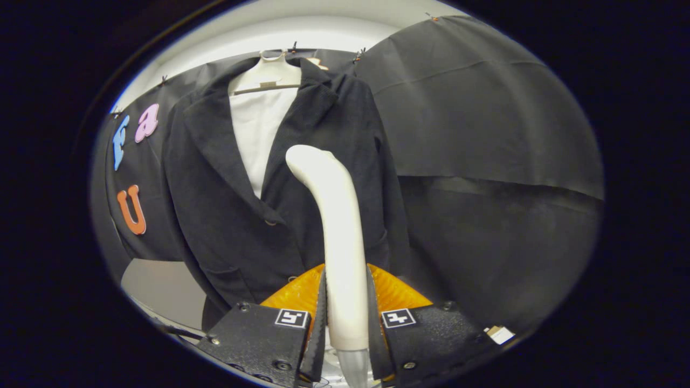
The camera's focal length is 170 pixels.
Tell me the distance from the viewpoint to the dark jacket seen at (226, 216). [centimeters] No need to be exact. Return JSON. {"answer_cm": 19}
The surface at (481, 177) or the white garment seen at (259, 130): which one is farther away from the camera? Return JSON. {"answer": "surface at (481, 177)"}
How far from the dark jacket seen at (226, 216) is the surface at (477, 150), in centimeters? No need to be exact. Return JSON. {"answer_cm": 53}
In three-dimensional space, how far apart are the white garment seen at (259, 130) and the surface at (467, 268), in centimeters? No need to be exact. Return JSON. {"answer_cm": 65}
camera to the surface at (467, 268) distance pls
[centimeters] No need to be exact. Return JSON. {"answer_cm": 40}
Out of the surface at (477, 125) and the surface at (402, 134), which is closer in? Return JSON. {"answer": "surface at (477, 125)"}
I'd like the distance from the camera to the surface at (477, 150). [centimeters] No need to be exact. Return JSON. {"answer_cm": 32}
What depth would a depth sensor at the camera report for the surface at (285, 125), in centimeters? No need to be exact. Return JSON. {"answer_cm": 21}
